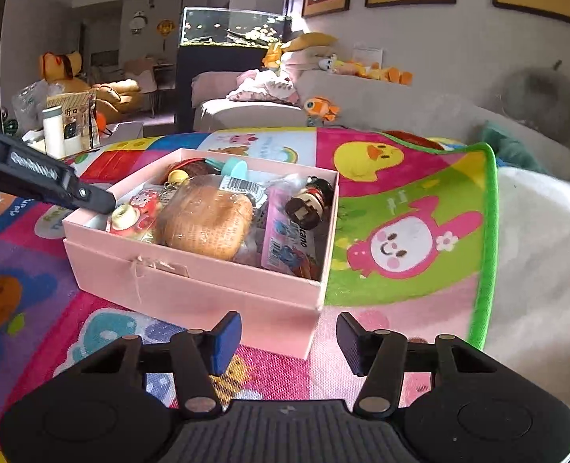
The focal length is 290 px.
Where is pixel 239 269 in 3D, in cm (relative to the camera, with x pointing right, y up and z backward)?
(-2.2, -1.8, -14.0)

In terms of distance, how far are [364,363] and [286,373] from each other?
96mm

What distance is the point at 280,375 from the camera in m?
0.172

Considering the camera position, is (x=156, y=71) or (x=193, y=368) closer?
(x=193, y=368)

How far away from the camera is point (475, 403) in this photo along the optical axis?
0.047 metres

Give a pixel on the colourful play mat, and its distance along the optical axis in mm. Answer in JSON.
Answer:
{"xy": [402, 226], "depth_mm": 289}

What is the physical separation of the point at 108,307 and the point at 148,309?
0.044 m

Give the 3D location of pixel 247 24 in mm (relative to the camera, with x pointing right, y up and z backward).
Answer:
(-327, 1821, -2115)

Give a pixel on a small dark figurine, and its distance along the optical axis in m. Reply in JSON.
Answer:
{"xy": [308, 204], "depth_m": 0.244}

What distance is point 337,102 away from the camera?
1473mm

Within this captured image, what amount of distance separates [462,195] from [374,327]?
0.166 meters

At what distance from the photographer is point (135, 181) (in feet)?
0.800

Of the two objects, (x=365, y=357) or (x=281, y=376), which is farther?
(x=281, y=376)

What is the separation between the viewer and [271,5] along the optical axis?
2.370 meters

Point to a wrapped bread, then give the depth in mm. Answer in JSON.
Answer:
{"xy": [203, 222], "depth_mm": 187}

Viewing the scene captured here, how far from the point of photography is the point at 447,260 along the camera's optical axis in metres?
0.227

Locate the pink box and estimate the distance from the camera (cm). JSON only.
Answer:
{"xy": [188, 273], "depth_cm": 14.9}

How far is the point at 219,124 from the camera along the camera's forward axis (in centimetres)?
136.2

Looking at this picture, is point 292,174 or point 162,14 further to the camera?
point 162,14

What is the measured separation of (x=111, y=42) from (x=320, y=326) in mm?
5743

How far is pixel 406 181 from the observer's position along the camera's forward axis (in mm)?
373
